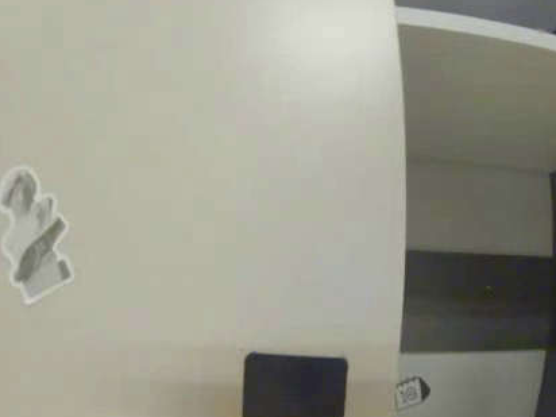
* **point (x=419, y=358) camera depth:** 46.1 centimetres.
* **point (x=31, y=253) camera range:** 17.6 centimetres.
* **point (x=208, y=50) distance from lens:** 19.2 centimetres.
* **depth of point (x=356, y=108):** 18.0 centimetres.
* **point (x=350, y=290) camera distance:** 16.2 centimetres.
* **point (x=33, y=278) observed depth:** 17.3 centimetres.
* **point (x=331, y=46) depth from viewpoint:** 18.8 centimetres.
